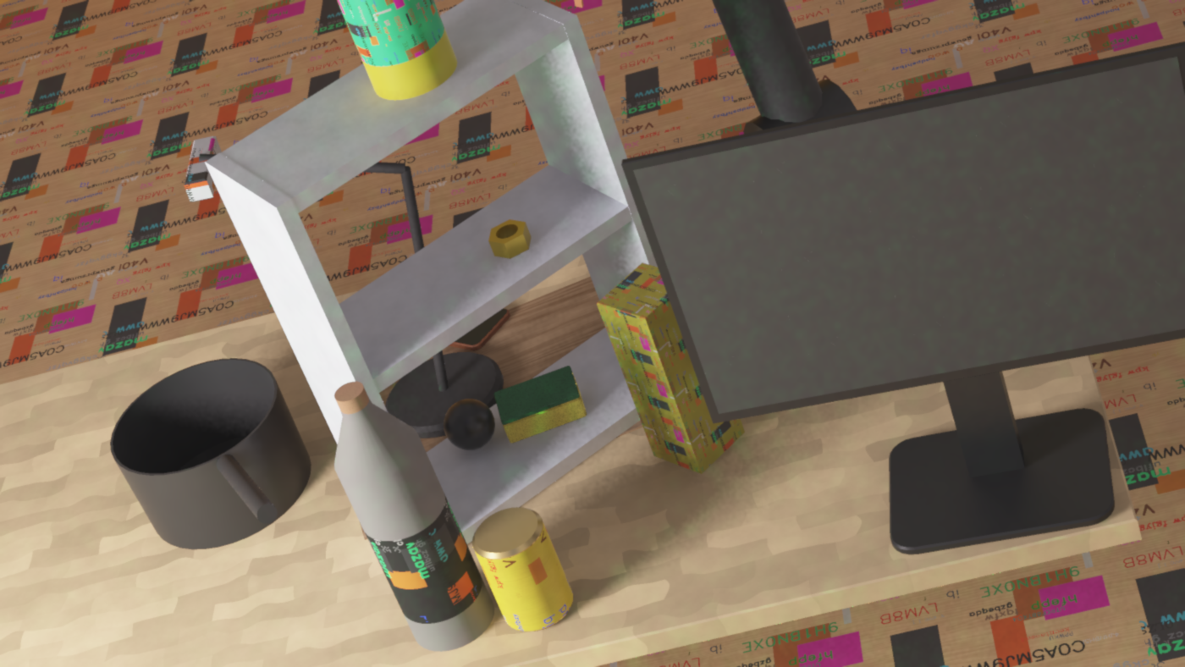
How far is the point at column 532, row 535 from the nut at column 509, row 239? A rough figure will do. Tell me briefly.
Looks like 1 foot.
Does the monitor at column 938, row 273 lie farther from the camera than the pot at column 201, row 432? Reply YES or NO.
NO.
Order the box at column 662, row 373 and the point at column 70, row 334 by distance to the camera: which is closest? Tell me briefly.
That's the box at column 662, row 373.
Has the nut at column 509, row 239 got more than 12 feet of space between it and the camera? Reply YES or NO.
NO.
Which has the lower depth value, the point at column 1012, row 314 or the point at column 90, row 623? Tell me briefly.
The point at column 1012, row 314, it seems.
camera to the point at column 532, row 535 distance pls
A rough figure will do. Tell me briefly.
Maybe 8 feet.
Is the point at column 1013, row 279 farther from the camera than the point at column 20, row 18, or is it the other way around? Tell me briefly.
The point at column 20, row 18 is farther.
